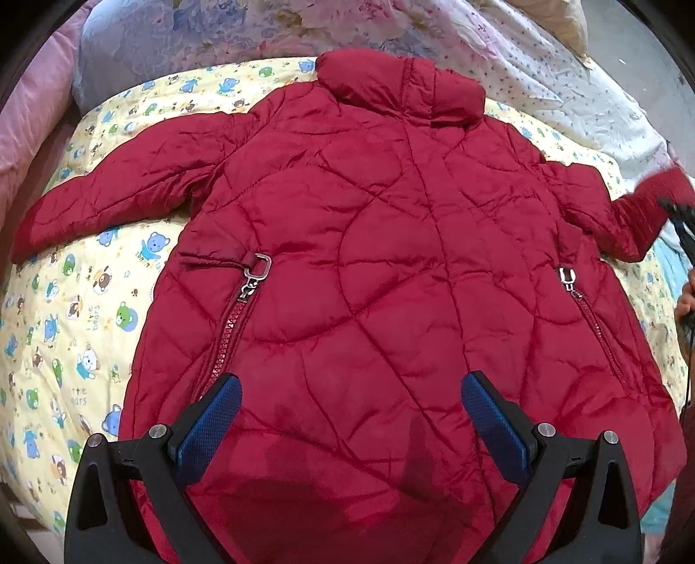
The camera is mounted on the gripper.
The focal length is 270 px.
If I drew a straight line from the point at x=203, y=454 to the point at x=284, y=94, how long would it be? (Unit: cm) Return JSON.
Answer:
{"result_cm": 43.1}
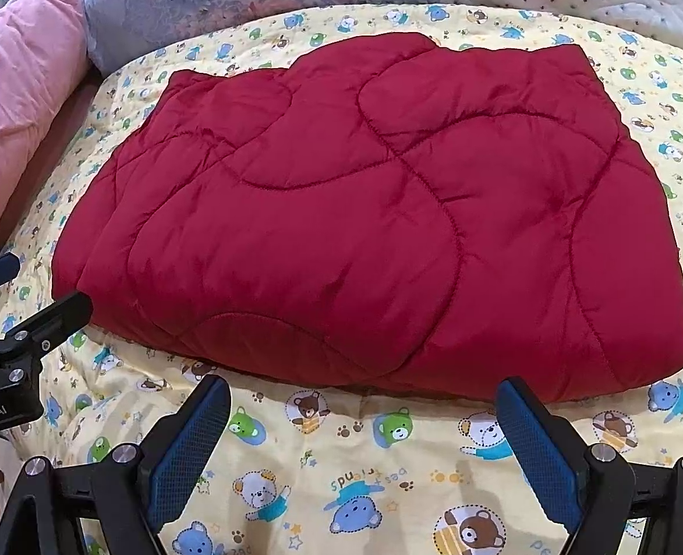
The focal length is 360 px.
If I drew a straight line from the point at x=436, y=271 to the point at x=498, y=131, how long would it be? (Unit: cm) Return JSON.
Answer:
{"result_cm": 10.3}
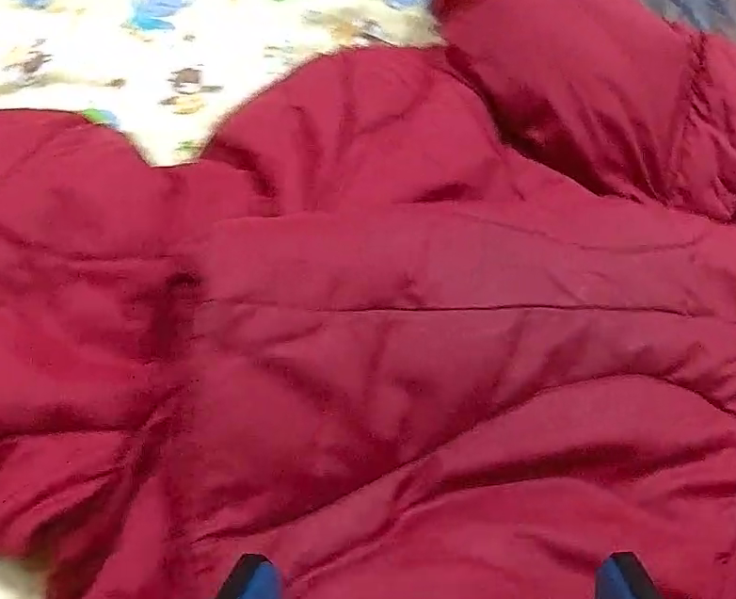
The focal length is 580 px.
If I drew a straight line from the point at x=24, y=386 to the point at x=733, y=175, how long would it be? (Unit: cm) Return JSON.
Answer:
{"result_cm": 31.5}
